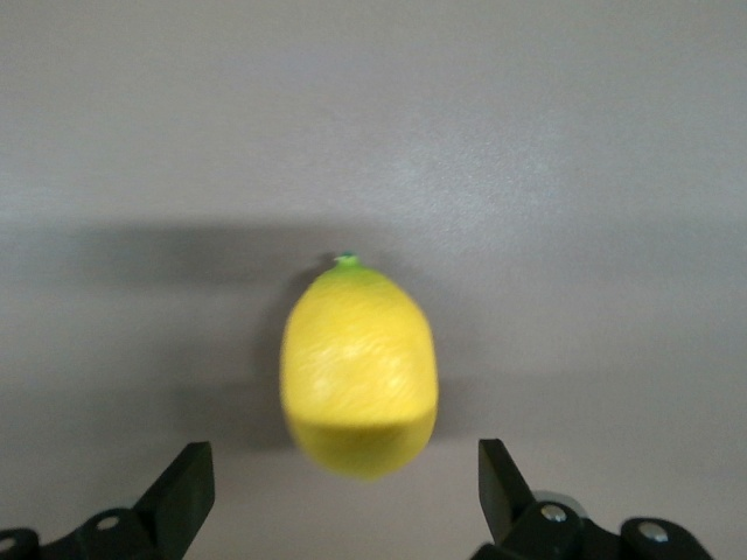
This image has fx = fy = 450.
- How would you describe where the lemon is, relative to the fingers, on all three gripper axes? In m, please. Roughly is fine.
- Right 0.00 m, up 0.03 m, back 0.01 m.
